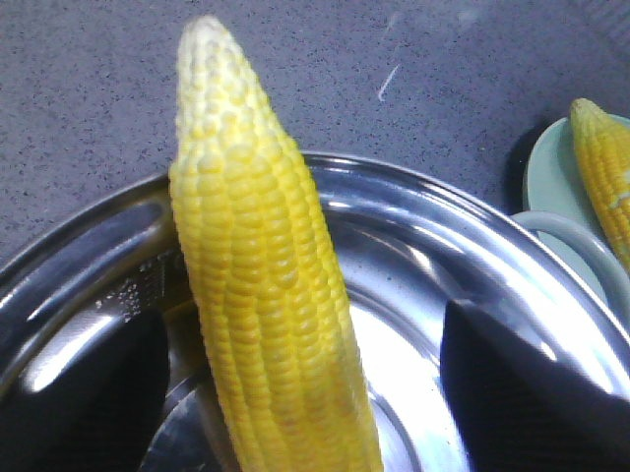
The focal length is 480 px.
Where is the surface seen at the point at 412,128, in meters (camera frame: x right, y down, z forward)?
(0.081, -0.069, 0.363)

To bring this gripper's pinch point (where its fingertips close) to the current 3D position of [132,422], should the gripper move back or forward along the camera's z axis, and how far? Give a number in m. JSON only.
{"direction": "back", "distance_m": 0.025}

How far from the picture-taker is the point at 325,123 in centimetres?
34.3

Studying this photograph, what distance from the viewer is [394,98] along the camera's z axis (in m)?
0.370

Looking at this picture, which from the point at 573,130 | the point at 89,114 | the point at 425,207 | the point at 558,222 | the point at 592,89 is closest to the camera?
the point at 425,207

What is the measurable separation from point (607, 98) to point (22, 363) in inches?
19.30

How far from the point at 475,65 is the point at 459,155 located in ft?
0.328

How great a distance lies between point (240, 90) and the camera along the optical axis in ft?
0.393

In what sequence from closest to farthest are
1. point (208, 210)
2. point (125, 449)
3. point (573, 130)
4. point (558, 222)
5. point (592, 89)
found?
point (125, 449) < point (208, 210) < point (558, 222) < point (573, 130) < point (592, 89)

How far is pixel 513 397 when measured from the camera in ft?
0.283

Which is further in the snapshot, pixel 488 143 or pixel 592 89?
pixel 592 89

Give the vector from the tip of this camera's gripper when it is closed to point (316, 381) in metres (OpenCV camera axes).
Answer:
(0.003, 0.016, 0.018)

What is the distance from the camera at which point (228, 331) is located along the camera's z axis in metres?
0.130

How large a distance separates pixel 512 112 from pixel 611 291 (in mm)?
234

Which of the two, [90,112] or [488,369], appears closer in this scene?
[488,369]

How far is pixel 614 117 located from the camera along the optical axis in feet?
1.274

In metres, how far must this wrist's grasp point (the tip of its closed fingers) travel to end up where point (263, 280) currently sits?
0.019

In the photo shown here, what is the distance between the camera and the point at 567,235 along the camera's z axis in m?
0.205

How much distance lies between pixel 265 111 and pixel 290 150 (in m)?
0.012

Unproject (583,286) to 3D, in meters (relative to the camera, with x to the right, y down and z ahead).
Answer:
(0.100, 0.024, 0.176)

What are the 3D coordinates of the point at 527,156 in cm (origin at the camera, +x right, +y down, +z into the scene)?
(17.4, -5.0, 38.1)

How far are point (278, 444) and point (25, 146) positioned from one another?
0.231 m

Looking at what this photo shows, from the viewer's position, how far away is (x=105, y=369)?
0.087 m

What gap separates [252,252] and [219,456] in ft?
0.437

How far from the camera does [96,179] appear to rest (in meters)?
0.281

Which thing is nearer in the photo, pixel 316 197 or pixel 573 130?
pixel 316 197

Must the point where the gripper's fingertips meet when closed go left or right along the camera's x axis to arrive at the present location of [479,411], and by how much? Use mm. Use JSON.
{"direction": "right", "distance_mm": 35}
